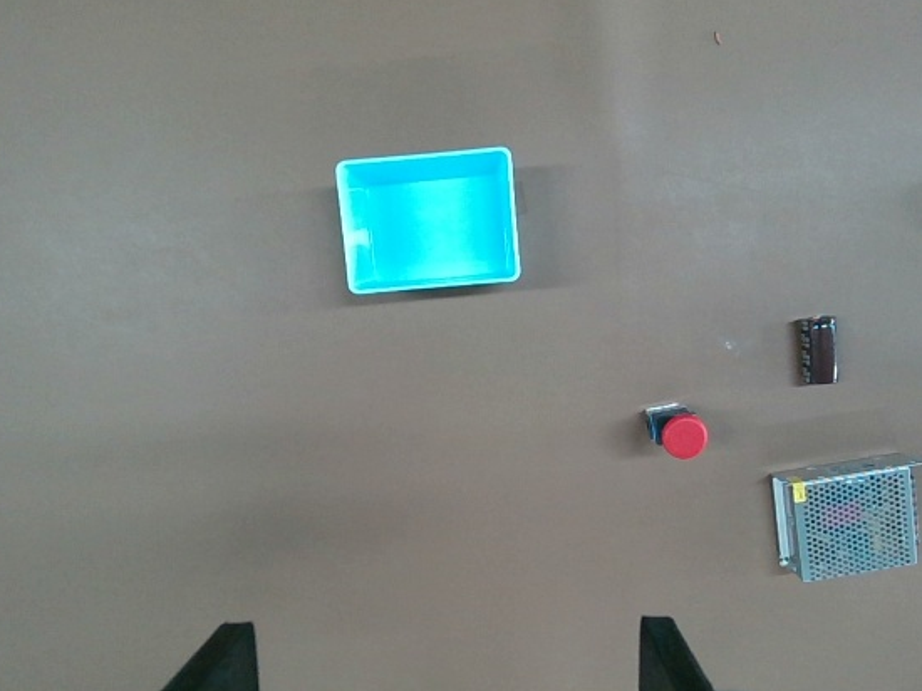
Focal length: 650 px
The horizontal offset in the image from the tool tip to the red button at (x=684, y=433) is 6.8in right.
In this image, the depth of the red button at (x=684, y=433) is roughly 21.7in.
